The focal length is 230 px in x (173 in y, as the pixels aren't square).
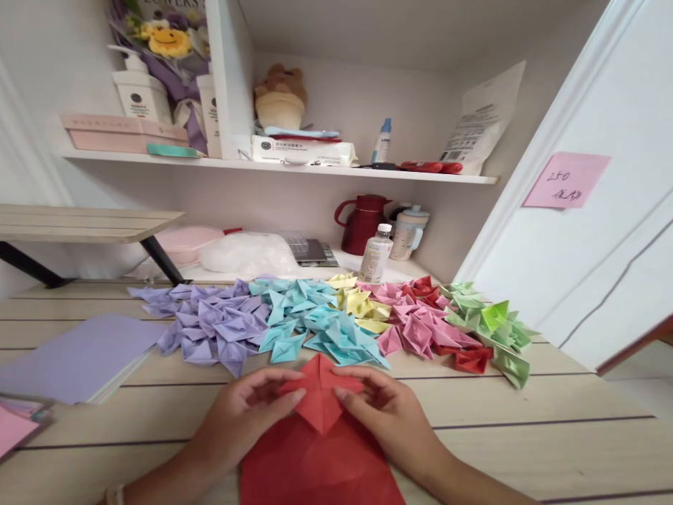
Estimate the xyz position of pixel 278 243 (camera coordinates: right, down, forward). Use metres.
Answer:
(-0.173, -0.038, 0.664)

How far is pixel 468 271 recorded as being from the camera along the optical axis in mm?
614

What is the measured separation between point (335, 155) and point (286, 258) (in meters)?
0.39

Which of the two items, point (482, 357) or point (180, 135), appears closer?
point (482, 357)

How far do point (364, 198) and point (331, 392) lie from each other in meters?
0.67

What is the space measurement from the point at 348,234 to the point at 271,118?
0.48m

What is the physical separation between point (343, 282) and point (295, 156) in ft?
1.44

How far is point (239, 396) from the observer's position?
9.09 inches

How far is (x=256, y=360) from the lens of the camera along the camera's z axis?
325mm

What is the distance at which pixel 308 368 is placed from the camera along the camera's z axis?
277 millimetres

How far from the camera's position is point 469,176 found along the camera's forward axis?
1.649 ft

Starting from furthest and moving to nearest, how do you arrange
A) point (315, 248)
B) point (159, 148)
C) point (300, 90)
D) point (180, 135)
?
point (315, 248) > point (300, 90) > point (180, 135) > point (159, 148)

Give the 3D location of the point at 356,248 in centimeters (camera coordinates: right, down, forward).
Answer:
(6.7, -1.9, 79.0)

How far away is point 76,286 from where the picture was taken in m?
0.47

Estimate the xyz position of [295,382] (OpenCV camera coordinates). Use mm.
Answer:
(-48, 195, 261)

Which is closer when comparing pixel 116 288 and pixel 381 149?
pixel 116 288

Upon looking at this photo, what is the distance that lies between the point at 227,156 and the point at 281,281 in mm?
332

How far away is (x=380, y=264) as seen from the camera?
582 millimetres

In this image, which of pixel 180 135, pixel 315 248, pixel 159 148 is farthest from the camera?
pixel 315 248

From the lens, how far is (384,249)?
55.9 centimetres

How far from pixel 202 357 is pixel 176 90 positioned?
2.447 ft

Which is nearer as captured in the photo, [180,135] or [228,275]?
[180,135]

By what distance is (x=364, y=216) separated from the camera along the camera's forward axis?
2.500 feet
